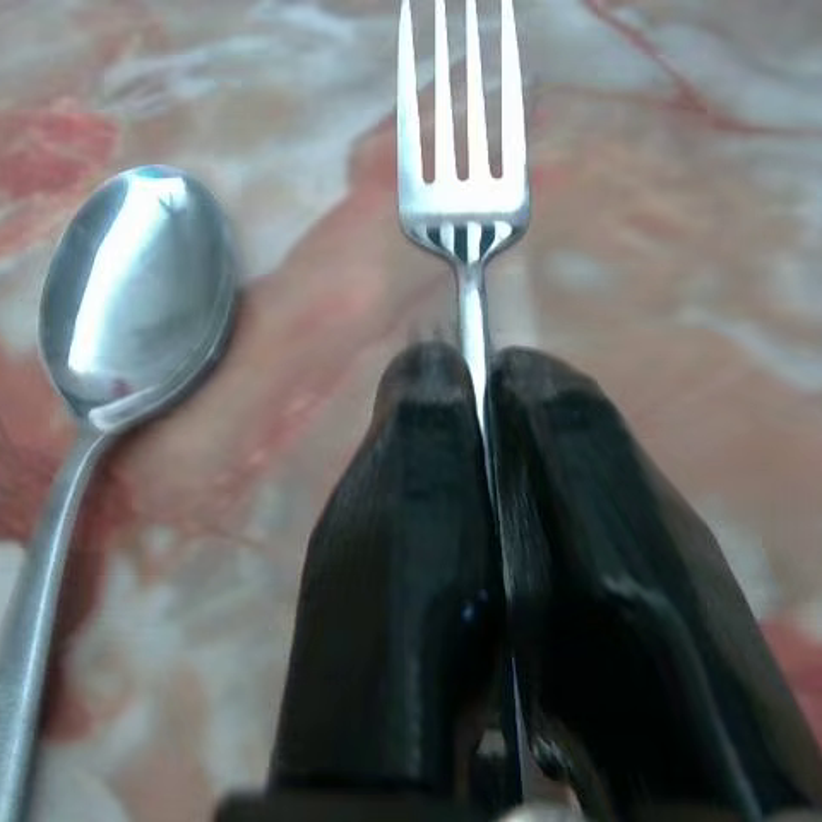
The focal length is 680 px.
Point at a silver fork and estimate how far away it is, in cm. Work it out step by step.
Position in the image: (468, 218)
Opposite edges: (403, 228), (528, 224)
Size in pixels = √((528 − 403)² + (228 − 224)²) = 125 px
True size ≈ 2.6 cm
Distance from the camera = focal length × true size / size in pixels = 680 × 2.6 / 125 = 14.1 cm
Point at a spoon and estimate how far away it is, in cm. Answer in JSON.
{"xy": [141, 290], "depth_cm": 13.2}
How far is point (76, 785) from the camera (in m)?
0.093
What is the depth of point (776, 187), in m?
0.158
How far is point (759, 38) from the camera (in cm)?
20.2
